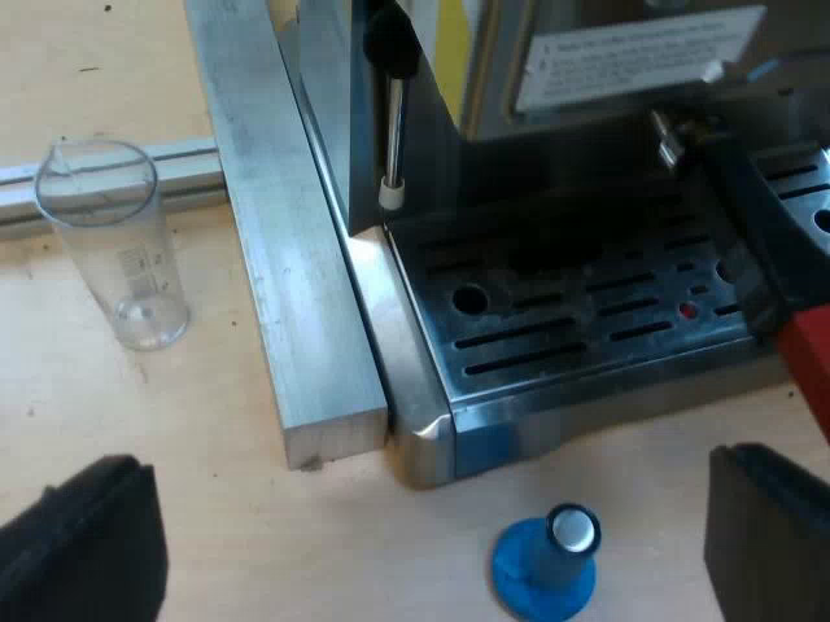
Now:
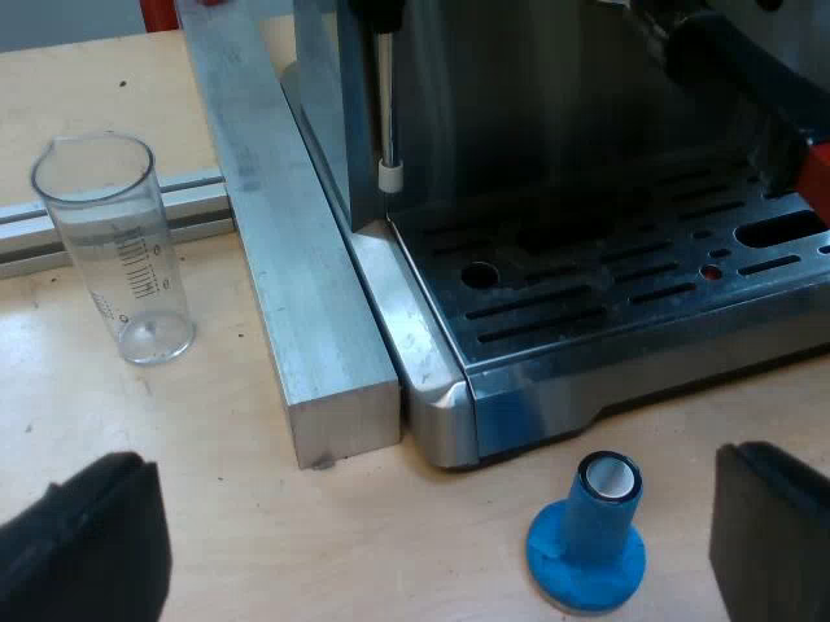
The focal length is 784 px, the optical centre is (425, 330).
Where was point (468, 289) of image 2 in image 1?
[459, 314]
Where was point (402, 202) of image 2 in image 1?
[402, 212]
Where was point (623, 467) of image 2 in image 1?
[585, 521]
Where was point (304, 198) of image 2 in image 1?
[301, 193]
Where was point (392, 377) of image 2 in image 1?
[381, 404]
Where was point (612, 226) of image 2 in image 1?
[601, 250]
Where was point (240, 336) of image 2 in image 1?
[233, 324]
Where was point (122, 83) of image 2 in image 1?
[107, 7]
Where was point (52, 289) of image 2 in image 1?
[45, 258]
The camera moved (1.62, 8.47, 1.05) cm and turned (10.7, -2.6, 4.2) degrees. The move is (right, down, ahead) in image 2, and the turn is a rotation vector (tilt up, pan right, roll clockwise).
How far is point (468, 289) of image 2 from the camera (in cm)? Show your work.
Match in image 1: (459, 314)
Lens distortion: small
Corrected for the turn = (459, 314) rotated by (-10.7, 2.6, -4.2) degrees = (500, 458)
Shift in y = 458 - 289 = 169 px
Pixels from centre = 458 - 330 = 128 px
Depth = (focal length * move down - pixels from centre * move ahead) / shift = (784 * 8.47 - 128 * 1.05) / 169 = (6640.48 - 134.4) / 169 = 6506.08 / 169 = 38.5 cm
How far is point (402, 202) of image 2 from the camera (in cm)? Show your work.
Match in image 1: (402, 212)
Lens distortion: small
Corrected for the turn = (402, 212) rotated by (-10.7, 2.6, -4.2) degrees = (435, 360)
Shift in y = 360 - 202 = 158 px
Pixels from centre = 360 - 330 = 30 px
Depth = (focal length * move down - pixels from centre * move ahead) / shift = (784 * 8.47 - 30 * 1.05) / 158 = (6640.48 - 31.5) / 158 = 6608.98 / 158 = 41.8 cm
